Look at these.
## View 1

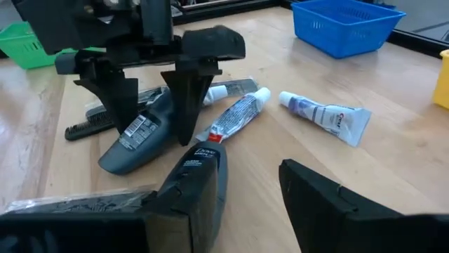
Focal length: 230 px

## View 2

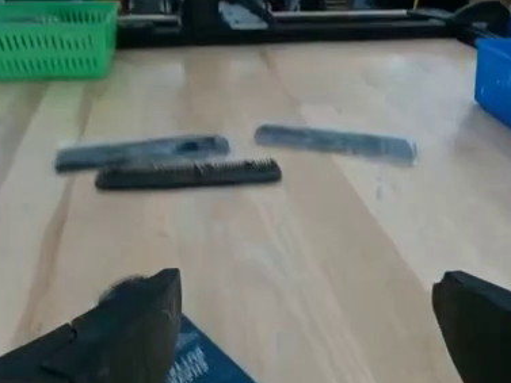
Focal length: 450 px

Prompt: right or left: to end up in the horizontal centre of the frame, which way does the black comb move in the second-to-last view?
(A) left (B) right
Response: (B) right

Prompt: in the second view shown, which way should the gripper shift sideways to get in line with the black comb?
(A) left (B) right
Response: (A) left

